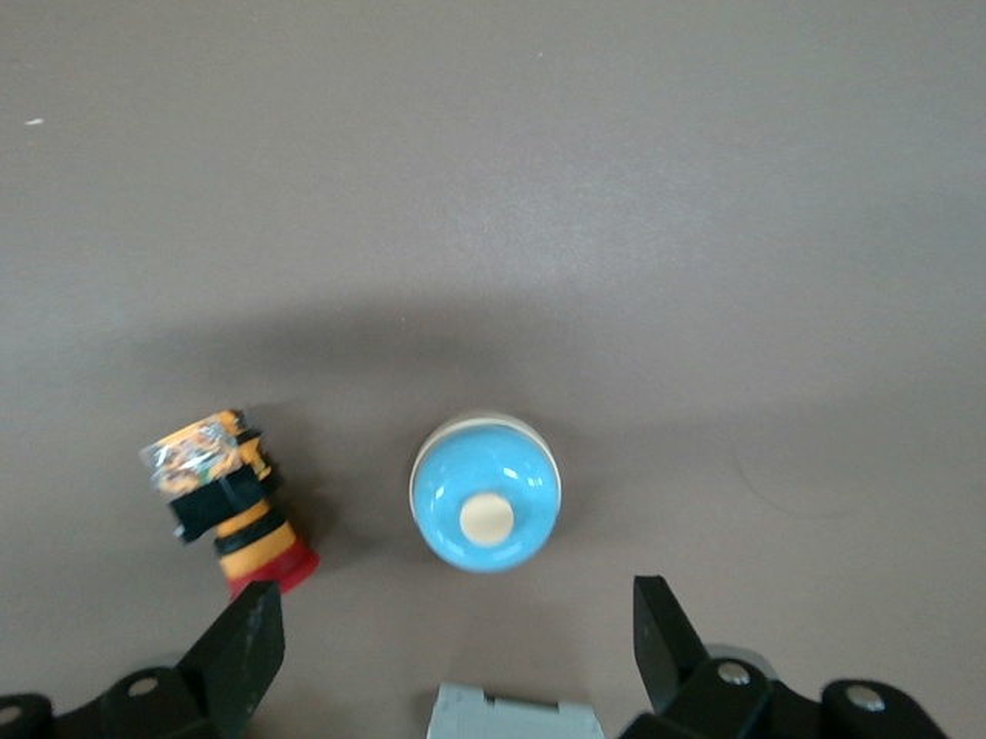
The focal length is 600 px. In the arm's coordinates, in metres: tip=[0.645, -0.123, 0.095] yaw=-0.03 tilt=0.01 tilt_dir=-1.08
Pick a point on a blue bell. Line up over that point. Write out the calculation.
Blue bell: pixel (486, 494)
Spot straight below the gripper: (464, 516)
Error right in the picture ≈ 0.008 m
Error up in the picture ≈ 0.007 m
Picture right, in the arm's axes = (cos(yaw), sin(yaw)) = (cos(-0.03), sin(-0.03)) = (1.000, -0.030)
Picture up, in the arm's axes = (-sin(yaw), cos(yaw)) = (0.030, 1.000)
Move = error right · picture right + error up · picture up = 0.008 · (1.000, -0.030) + 0.007 · (0.030, 1.000) = (0.008, 0.007) m
Target = tip + move = (0.645, -0.123) + (0.008, 0.007) = (0.653, -0.116) m
Distance to move = √(0.008² + 0.007²) = 0.011 m
Lined up already (within 0.02 m)? 0.011 < 0.02, so yes
